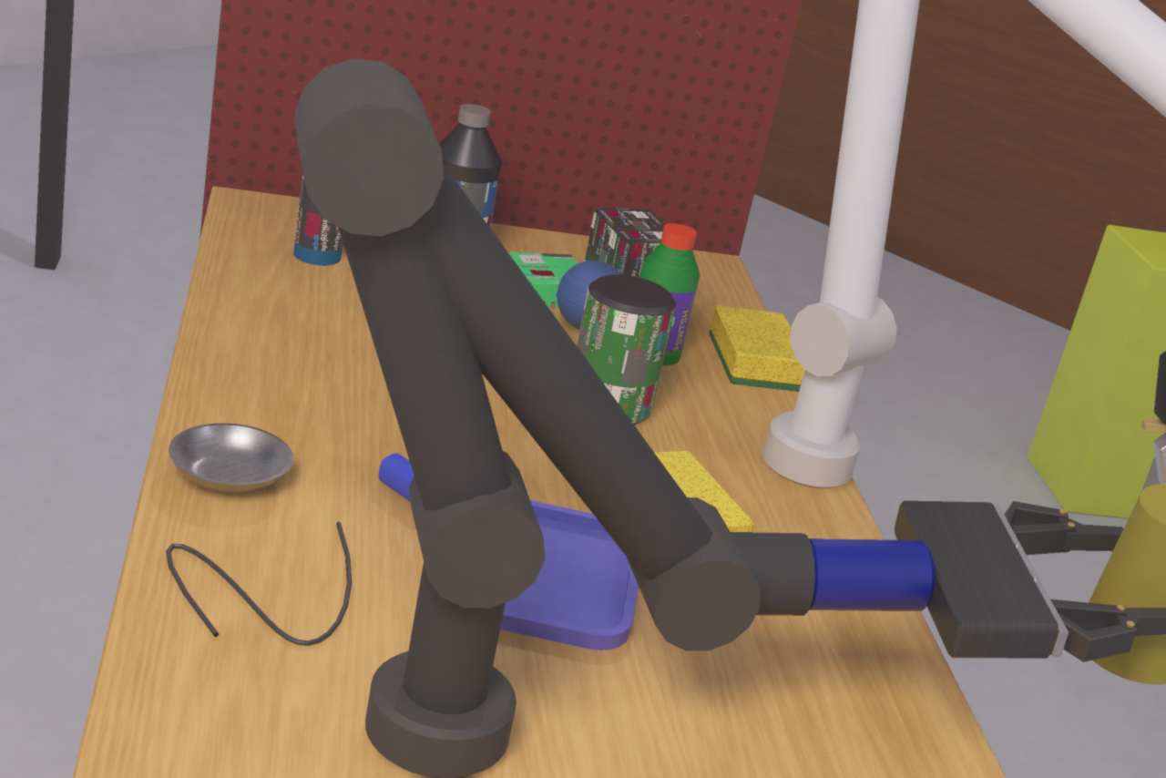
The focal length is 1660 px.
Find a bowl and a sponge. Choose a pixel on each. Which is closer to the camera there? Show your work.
Bowl: at (230, 456), depth ≈ 122.1 cm
Sponge: at (756, 348), depth ≈ 151.3 cm
Depths: 122.1 < 151.3
Closer to the camera: bowl
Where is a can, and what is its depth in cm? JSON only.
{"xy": [627, 338], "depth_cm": 135.0}
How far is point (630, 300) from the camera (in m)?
1.353
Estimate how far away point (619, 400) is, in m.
1.375
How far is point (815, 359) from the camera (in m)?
1.320
